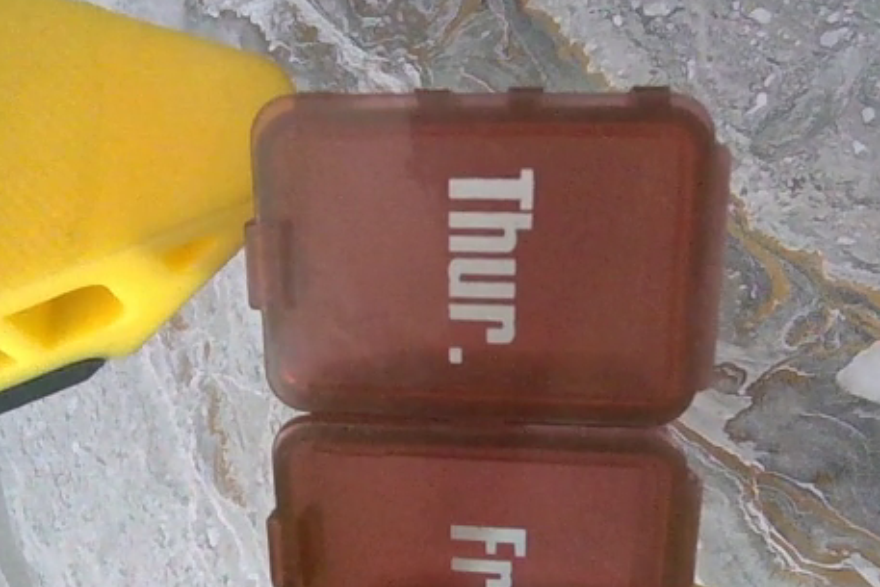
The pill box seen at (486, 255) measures 3 centimeters across.
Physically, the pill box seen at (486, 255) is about 4 centimeters in length.
